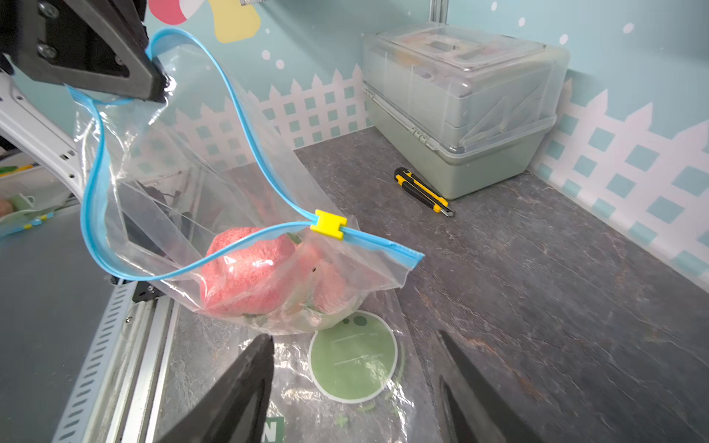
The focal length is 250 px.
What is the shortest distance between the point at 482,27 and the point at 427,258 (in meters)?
0.54

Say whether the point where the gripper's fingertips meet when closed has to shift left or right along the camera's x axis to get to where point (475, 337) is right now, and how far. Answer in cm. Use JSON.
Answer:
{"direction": "right", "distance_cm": 16.3}

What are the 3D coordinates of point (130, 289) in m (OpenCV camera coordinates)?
(-0.391, 0.125, 0.445)

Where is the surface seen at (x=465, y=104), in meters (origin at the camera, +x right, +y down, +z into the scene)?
(0.174, -0.153, 0.369)

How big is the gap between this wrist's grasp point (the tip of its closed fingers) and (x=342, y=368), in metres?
0.26

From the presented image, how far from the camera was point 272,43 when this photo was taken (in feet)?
1.98

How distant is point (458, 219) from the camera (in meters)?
0.46

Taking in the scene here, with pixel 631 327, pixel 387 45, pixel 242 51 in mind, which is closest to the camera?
pixel 631 327

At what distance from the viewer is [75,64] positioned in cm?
15.5

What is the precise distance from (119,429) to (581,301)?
61.1cm

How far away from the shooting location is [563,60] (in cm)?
37.5

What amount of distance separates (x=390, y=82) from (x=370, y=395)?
0.54 meters

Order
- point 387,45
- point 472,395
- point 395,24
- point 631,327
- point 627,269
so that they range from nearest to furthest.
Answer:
point 472,395, point 631,327, point 627,269, point 387,45, point 395,24

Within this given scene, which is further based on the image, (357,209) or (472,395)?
(357,209)

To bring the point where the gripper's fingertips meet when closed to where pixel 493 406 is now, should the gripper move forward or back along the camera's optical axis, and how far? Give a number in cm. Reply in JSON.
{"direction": "back", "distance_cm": 3.1}

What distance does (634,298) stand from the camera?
32.8 centimetres

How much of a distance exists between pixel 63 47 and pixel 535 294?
517 mm

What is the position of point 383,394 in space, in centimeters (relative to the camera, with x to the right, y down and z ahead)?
(4.0, 19.7, 29.0)

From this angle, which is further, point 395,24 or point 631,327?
point 395,24

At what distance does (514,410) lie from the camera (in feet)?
0.88

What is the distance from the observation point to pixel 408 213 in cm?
48.7

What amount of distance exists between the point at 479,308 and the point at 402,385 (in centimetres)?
14.5

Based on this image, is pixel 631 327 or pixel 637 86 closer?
pixel 631 327

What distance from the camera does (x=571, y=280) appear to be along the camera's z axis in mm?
355

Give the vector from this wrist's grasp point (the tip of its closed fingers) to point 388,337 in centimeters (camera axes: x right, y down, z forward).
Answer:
(5.2, 10.4, 23.7)

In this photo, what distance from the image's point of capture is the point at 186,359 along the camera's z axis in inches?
13.81

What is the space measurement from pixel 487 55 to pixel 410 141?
18.4cm
